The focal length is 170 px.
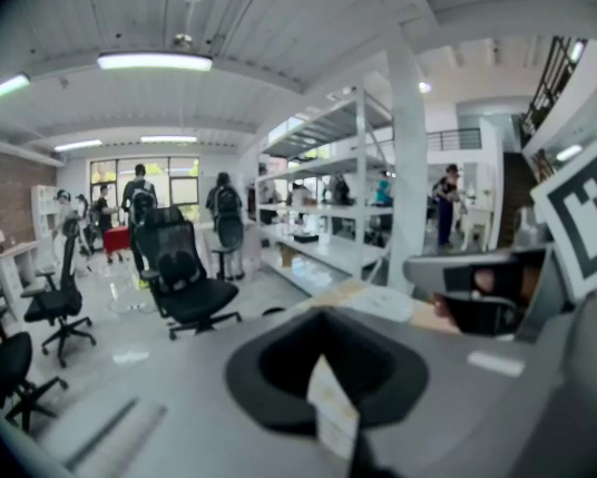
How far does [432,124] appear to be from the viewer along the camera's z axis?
14.075ft

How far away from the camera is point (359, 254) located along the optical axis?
3.681ft

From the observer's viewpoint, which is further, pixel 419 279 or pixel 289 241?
pixel 289 241

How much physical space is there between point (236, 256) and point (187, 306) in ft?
4.224

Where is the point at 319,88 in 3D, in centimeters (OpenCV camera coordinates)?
(22.2, -199.2, 171.6)

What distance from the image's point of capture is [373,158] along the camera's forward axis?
1084mm

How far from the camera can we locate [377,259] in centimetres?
130.4

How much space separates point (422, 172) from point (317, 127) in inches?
42.69

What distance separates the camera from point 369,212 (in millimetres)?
1099

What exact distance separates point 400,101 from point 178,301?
231.9cm

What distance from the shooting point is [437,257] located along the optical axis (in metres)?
0.102

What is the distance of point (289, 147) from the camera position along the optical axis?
7.143 ft

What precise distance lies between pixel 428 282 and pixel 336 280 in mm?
1967

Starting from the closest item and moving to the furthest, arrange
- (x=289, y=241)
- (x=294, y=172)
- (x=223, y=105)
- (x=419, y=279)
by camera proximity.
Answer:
(x=419, y=279) → (x=294, y=172) → (x=289, y=241) → (x=223, y=105)

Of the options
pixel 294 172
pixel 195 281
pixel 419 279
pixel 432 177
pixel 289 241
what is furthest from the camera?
pixel 432 177

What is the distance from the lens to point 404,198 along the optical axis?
1.154 m

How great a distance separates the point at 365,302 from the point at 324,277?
1.758 metres

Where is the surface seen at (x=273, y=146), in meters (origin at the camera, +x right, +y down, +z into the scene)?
(-0.367, -1.256, 2.097)

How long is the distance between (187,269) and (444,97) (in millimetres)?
8107

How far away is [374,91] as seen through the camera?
3.433 metres

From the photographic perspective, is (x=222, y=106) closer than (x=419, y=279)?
No

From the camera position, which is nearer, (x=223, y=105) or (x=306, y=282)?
(x=306, y=282)

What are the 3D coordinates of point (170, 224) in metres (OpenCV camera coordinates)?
(-1.118, -0.106, 1.306)
